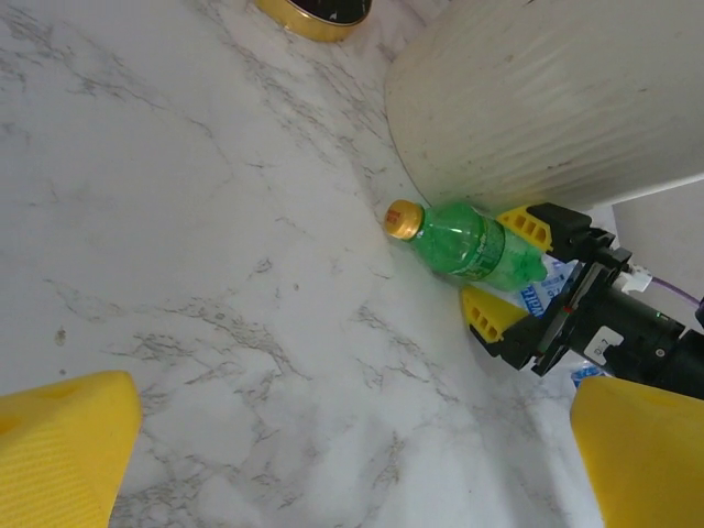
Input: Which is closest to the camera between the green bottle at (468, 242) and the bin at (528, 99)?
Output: the bin
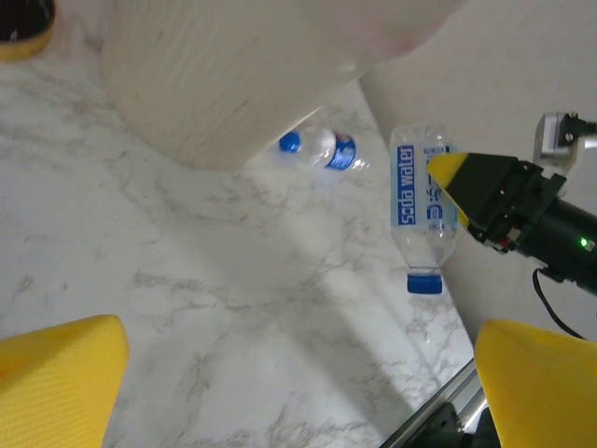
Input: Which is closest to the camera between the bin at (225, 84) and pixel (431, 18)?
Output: pixel (431, 18)
